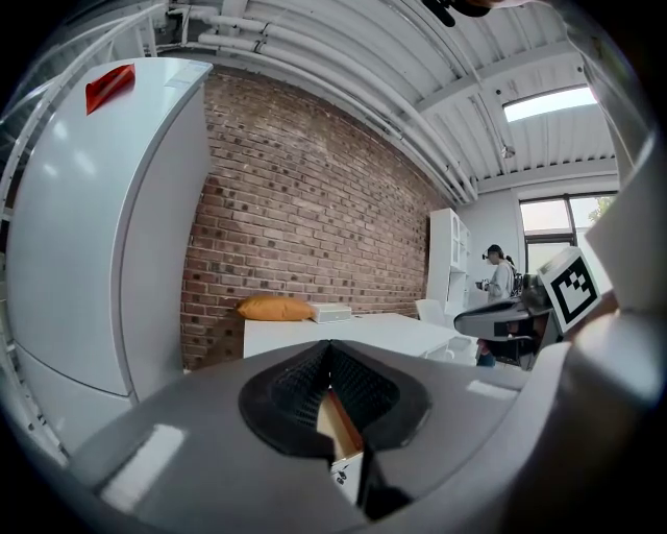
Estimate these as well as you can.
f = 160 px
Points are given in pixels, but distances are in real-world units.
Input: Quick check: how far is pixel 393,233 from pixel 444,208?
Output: 1.68 m
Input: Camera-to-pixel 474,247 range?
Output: 2.39 m
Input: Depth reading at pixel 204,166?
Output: 0.55 m
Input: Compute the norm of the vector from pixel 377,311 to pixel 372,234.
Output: 0.69 m
